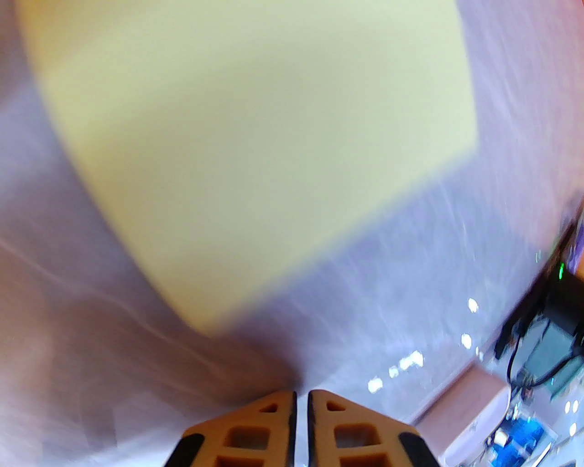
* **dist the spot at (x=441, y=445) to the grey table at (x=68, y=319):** 23.4cm.
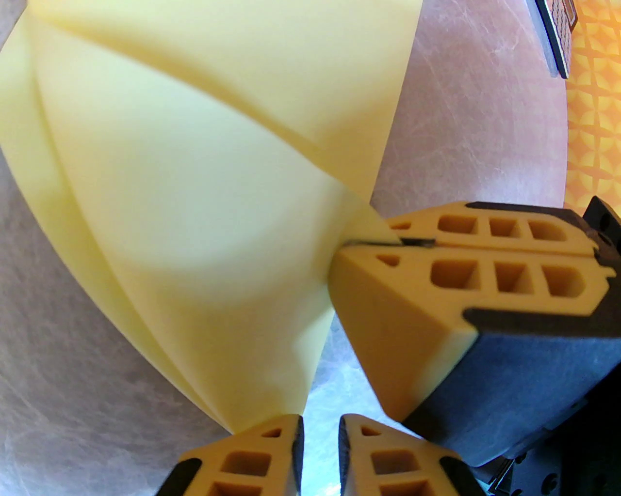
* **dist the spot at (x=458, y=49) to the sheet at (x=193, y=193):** 12.6cm.
